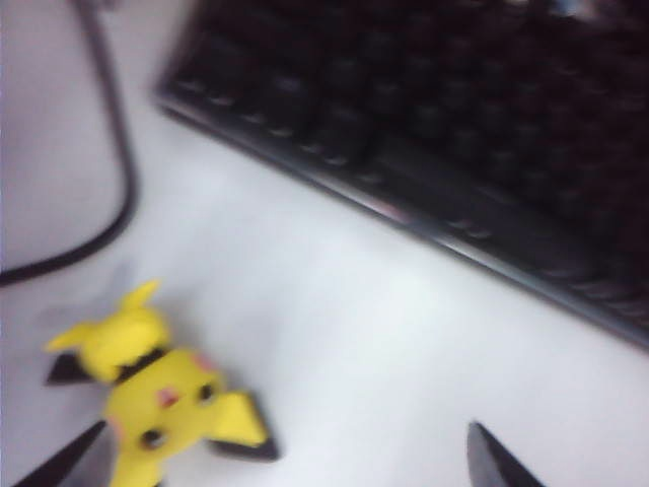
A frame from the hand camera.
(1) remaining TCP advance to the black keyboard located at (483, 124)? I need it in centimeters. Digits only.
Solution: 12.8
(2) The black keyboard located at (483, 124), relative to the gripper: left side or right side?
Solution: right
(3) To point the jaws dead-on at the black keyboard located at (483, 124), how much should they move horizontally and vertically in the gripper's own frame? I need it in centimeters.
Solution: 7.0 to the right and 3.0 up
